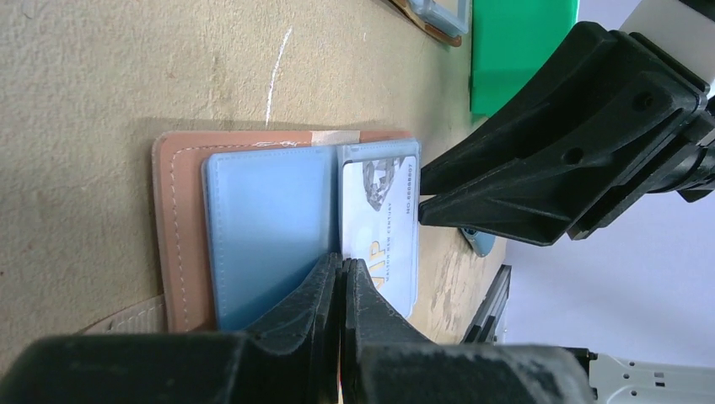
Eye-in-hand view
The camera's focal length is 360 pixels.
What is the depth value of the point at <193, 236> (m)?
0.097 m
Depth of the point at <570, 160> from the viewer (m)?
0.168 m
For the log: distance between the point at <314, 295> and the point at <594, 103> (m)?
0.173 m
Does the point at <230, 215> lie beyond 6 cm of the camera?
yes
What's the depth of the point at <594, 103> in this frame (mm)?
182 mm
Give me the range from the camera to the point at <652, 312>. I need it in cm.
64.2 cm
